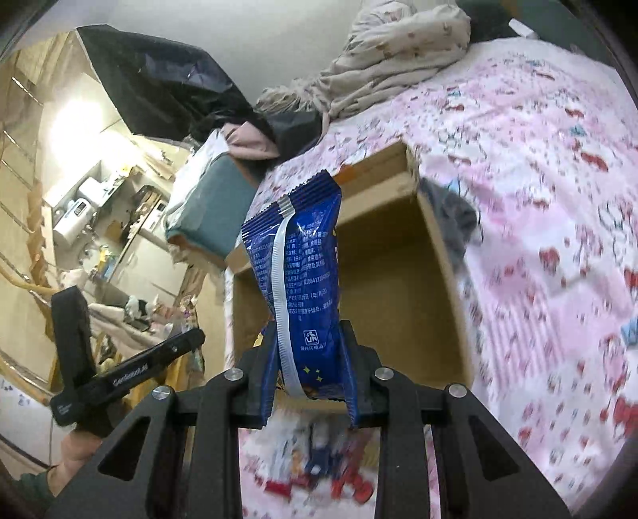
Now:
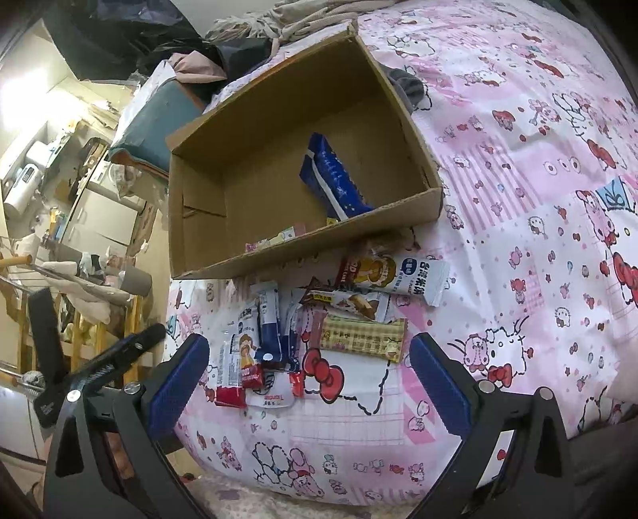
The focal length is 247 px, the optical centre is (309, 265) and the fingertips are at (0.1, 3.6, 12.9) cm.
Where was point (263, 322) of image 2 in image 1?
[314, 443]
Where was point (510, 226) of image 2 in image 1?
[531, 383]
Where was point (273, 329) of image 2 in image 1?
[323, 449]
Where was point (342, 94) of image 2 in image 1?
[397, 239]
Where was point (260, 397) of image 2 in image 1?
[304, 492]
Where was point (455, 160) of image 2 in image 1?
[497, 311]
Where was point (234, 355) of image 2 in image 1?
[286, 459]
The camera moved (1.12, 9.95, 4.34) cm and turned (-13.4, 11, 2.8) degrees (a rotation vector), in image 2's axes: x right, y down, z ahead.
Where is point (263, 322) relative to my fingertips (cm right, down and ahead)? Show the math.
In image 1: (314, 443)
Lens distortion: too large to triangulate
Estimated depth ≈ 23.8 cm
Right of the camera ≈ -4.5 cm
Down from the camera ≈ 5.7 cm
Offset = (right, down, depth) − fingertips = (-4.5, 5.7, 23.8) − (0.1, 3.6, 12.9) = (-4.6, 2.1, 10.9) cm
Is that point where the fingertips would close? no
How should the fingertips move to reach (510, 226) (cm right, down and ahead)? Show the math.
In image 1: (531, 383)
Lens distortion: too large to triangulate
Estimated depth ≈ 16.2 cm
Right of the camera ≈ 17.8 cm
Down from the camera ≈ -3.4 cm
Offset = (right, down, depth) − fingertips = (17.8, -3.4, 16.2) − (0.1, 3.6, 12.9) = (17.7, -7.0, 3.3) cm
Is that point where the fingertips would close? no
